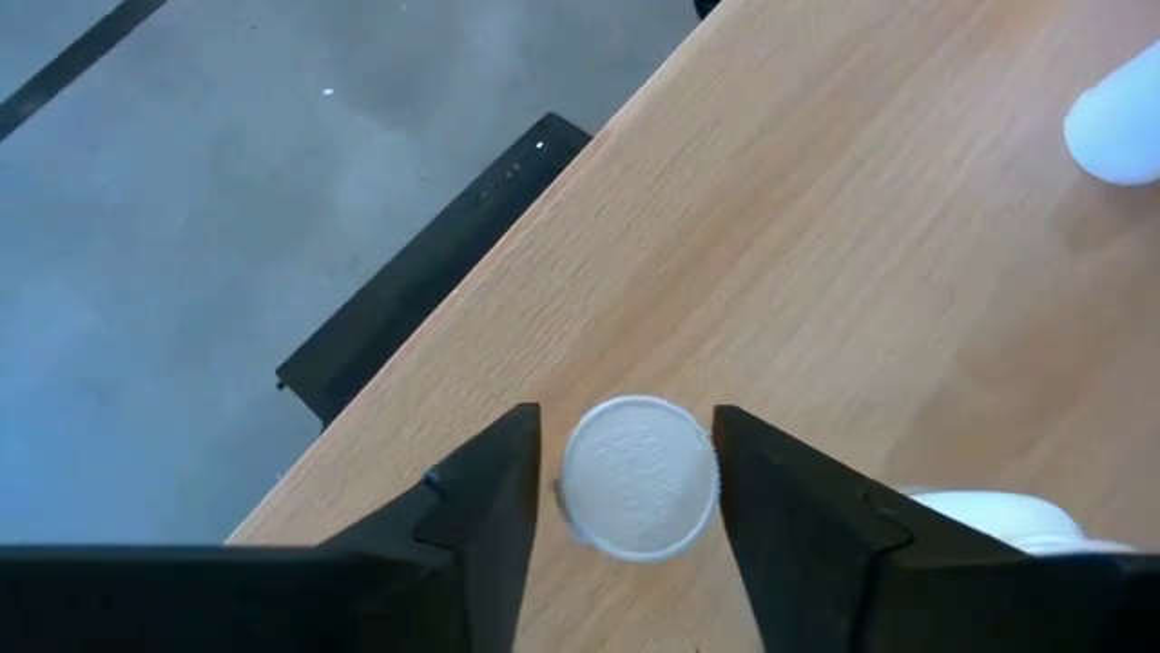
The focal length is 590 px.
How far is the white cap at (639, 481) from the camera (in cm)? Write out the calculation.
Real span ≈ 2.5 cm
Opposite edges: (621, 557), (660, 400)
Span in the image = √((660 - 621)² + (557 - 400)²) = 162 px
Distance from the camera = focal length · real span / span in the image = 590 · 2.5 / 162 = 9.1 cm
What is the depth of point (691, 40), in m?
0.182
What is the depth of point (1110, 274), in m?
0.168
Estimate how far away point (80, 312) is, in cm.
113.0
